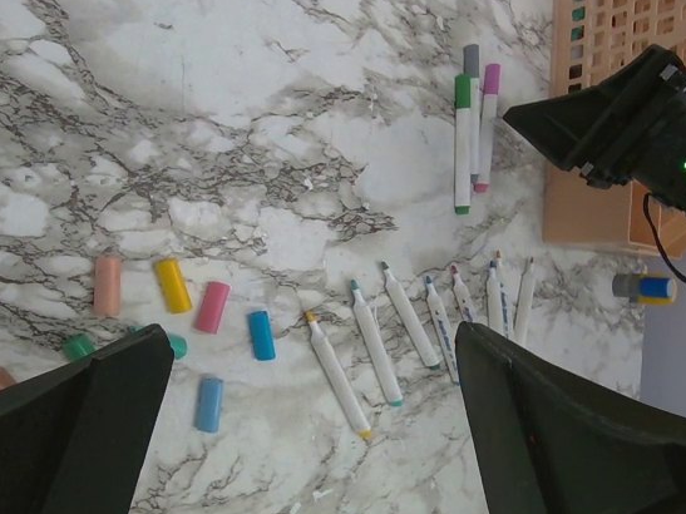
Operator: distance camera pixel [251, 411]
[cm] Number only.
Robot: 31.4
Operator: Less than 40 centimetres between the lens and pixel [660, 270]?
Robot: No.
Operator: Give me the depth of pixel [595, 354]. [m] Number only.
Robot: 0.641
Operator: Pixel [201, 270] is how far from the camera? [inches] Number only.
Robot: 11.5
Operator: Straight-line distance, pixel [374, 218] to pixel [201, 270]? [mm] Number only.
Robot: 146
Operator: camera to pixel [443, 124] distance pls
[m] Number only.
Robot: 0.433
